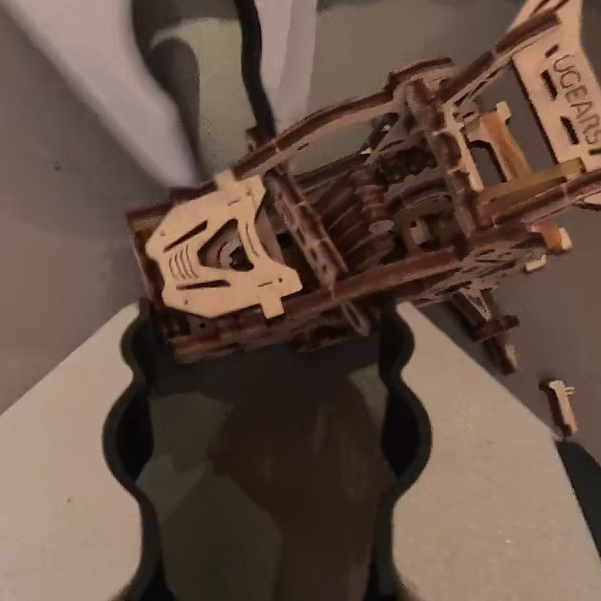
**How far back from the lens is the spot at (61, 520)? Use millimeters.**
~74 mm.

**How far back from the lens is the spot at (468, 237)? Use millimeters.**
~132 mm.

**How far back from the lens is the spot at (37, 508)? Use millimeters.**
~76 mm.

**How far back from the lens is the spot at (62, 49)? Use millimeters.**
~129 mm.

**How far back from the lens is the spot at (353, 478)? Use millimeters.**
~157 mm.

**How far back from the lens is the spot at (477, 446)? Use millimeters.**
~90 mm.

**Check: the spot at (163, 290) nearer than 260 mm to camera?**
Yes.

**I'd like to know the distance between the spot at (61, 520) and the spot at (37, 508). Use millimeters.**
~4 mm.

